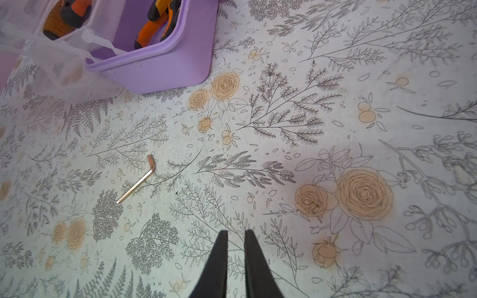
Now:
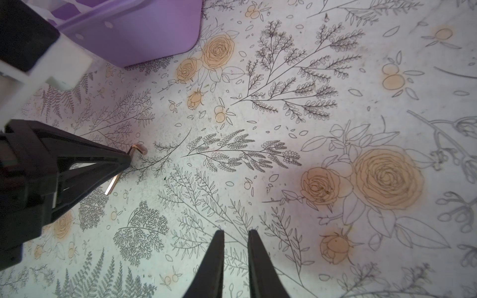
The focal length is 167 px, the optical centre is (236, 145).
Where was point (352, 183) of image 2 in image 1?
[337, 198]
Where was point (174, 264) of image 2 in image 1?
[183, 271]
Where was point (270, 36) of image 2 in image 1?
[269, 75]
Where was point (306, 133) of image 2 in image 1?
[299, 156]
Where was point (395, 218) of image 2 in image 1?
[372, 227]
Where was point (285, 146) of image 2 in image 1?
[281, 166]
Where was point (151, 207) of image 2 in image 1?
[163, 219]
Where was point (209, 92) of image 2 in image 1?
[217, 119]
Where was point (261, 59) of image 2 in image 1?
[262, 93]
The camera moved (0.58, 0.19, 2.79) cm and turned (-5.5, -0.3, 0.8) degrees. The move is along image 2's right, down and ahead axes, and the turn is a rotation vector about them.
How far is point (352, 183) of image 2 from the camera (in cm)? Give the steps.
Match in image 1: (337, 198)
Lens distortion: small
Corrected for the turn = (337, 198) rotated by (5.5, 0.3, -0.8) degrees = (336, 180)
Parallax in x = 336 - 352 = -16 px
Pixels from centre = 336 - 236 = 100 px
Depth = (focal length * move right - pixels from centre * move ahead) / parallax = (167 * 0.58 - 100 * 2.79) / (-16) = (96.86 - 279) / (-16) = -182.14 / (-16) = 11.4 cm
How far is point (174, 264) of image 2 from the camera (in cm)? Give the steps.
Match in image 1: (183, 271)
Lens distortion: small, but non-square pixels can throw off triangulation
Estimated depth ~ 15.6 cm
